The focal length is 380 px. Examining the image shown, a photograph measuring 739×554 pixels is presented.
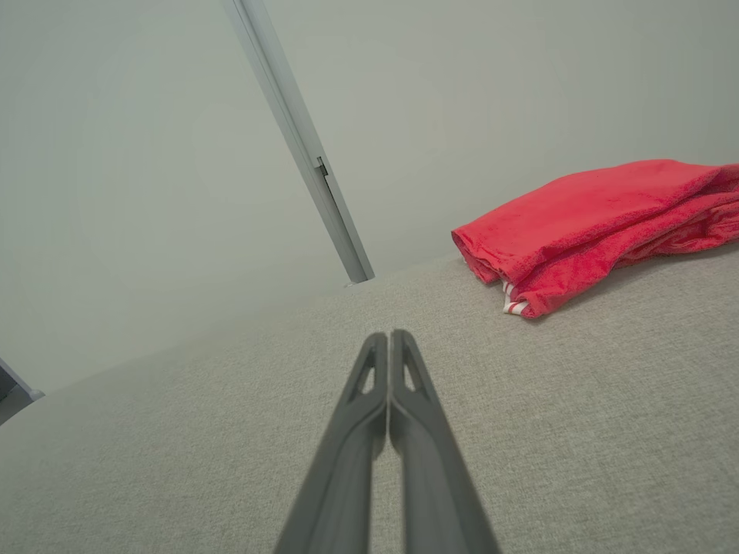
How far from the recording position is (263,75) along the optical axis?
69.1cm

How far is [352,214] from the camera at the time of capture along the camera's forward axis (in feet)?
2.530

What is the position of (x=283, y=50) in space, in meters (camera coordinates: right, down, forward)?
(-0.143, -0.376, 0.663)

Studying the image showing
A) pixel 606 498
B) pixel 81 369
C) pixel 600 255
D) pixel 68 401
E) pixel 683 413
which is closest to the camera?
pixel 606 498

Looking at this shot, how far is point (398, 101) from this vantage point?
67.5 centimetres

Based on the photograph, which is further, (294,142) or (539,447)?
(294,142)

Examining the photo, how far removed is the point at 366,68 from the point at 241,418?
1.935 feet

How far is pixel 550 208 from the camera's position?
1.160ft

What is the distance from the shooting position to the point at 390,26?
24.78 inches

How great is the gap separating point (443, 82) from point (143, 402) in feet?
2.092

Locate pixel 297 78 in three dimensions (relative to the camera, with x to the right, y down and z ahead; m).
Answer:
(-0.123, -0.338, 0.677)

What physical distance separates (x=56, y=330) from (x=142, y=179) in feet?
1.686

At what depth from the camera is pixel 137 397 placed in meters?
0.424

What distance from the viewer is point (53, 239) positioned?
2.816 ft

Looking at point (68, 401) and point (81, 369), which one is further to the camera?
point (81, 369)

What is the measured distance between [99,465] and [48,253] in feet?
2.526

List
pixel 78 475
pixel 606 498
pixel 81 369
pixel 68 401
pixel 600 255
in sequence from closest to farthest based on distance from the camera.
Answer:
pixel 606 498 → pixel 600 255 → pixel 78 475 → pixel 68 401 → pixel 81 369

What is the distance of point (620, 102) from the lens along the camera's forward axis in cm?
63.2

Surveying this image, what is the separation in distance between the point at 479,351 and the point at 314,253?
1.943 feet

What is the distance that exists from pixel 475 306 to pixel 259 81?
59.0 centimetres

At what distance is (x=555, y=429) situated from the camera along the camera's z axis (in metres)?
0.197

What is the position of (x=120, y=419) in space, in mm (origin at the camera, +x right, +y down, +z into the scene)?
(-257, 147, 385)

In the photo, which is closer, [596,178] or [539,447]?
[539,447]
